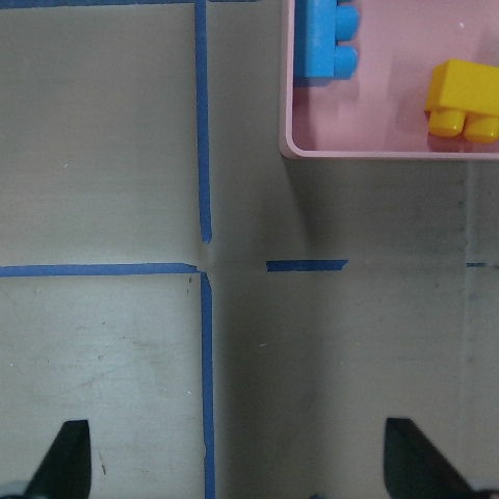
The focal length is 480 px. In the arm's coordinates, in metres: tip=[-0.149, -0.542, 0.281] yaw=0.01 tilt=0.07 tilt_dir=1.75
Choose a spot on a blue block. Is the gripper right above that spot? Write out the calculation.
Blue block: at (325, 23)
Spot straight below the gripper: (222, 298)
Error right in the image ≈ 0.088 m
Error up in the image ≈ 0.231 m
Image right, in the arm's axes = (cos(yaw), sin(yaw)) = (cos(0.01), sin(0.01)) = (1.000, 0.010)
Image up, in the arm's axes = (-sin(yaw), cos(yaw)) = (-0.010, 1.000)
Move = error right * image right + error up * image up = 0.088 * (1.000, 0.010) + 0.231 * (-0.010, 1.000) = (0.086, 0.232) m
New position = tip + move = (-0.149, -0.542) + (0.086, 0.232) = (-0.063, -0.310) m
Distance to move = sqrt(0.086^2 + 0.232^2) = 0.247 m
Lined up (within 0.02 m)? 0.247 >= 0.02, so no
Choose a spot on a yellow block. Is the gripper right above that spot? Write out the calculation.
Yellow block: at (473, 96)
Spot straight below the gripper: (222, 298)
Error right in the image ≈ 0.209 m
Error up in the image ≈ 0.170 m
Image right, in the arm's axes = (cos(yaw), sin(yaw)) = (cos(0.01), sin(0.01)) = (1.000, 0.010)
Image up, in the arm's axes = (-sin(yaw), cos(yaw)) = (-0.010, 1.000)
Move = error right * image right + error up * image up = 0.209 * (1.000, 0.010) + 0.170 * (-0.010, 1.000) = (0.207, 0.172) m
New position = tip + move = (-0.149, -0.542) + (0.207, 0.172) = (0.058, -0.370) m
Distance to move = sqrt(0.207^2 + 0.172^2) = 0.269 m
Lined up (within 0.02 m)? 0.269 >= 0.02, so no
